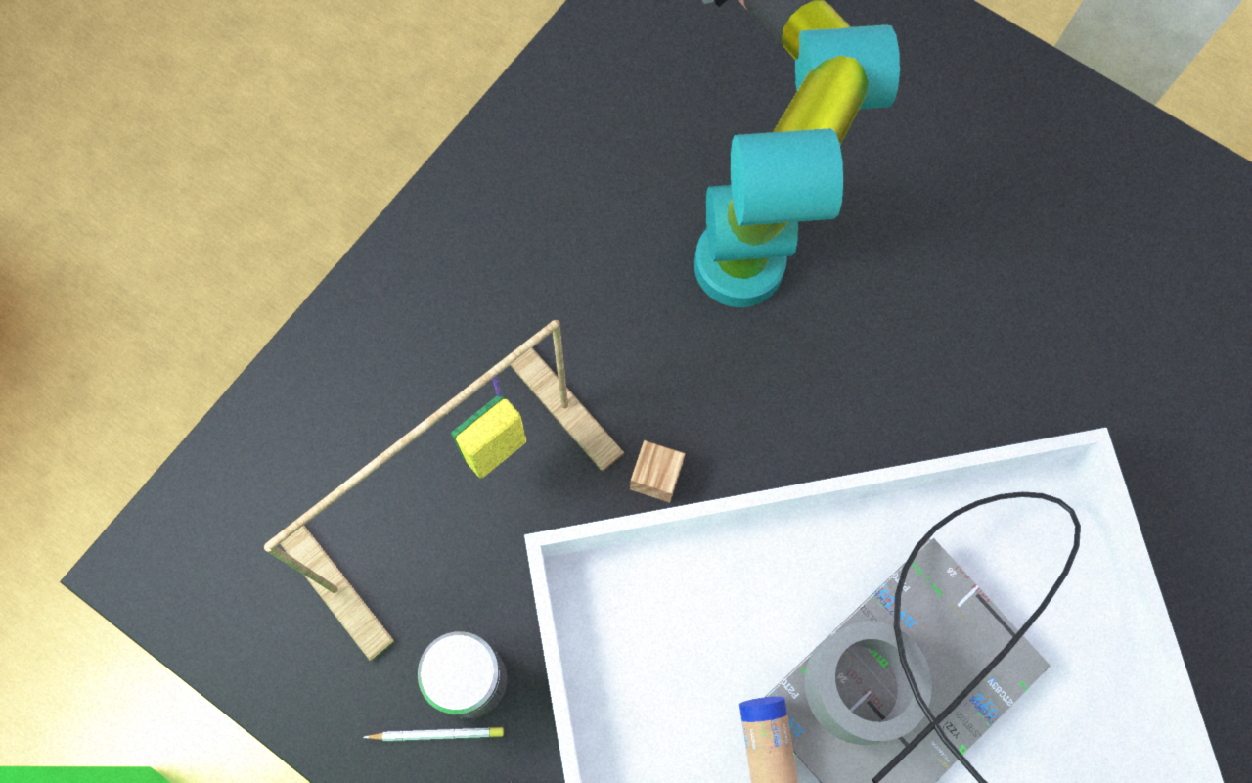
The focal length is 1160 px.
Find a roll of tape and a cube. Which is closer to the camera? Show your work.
Roll of tape: at (830, 702), depth ≈ 107.1 cm
Cube: at (656, 471), depth ≈ 119.1 cm
Depths: 107.1 < 119.1
Answer: roll of tape
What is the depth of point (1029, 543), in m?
1.216
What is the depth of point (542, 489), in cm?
122.8
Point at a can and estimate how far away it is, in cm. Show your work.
Position in the image: (462, 675)
Edges: (429, 644), (493, 708)
Apparent size = √((493 - 429)² + (708 - 644)²) = 91 px
Real size ≈ 8.4 cm
Depth = focal length · real size / apparent size = 1160 · 8.4 / 91 = 107.1 cm
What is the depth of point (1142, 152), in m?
1.365
